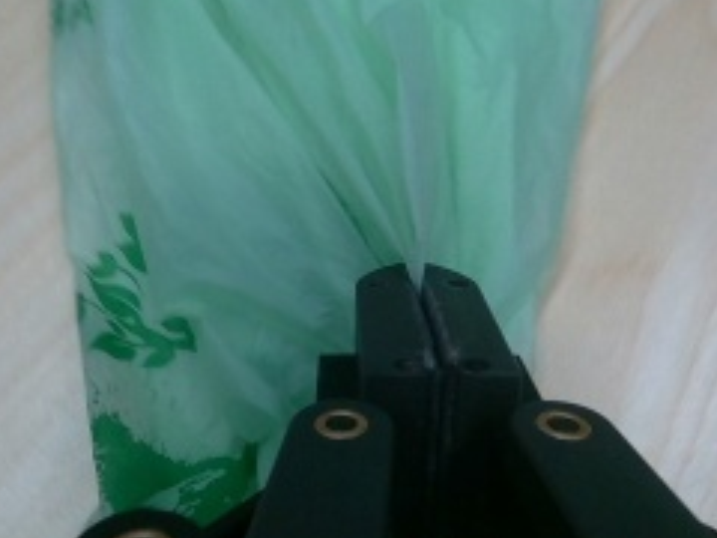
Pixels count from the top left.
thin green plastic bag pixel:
(318, 138)
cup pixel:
no cup visible
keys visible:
no
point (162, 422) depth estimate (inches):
4.0
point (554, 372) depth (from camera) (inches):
4.7
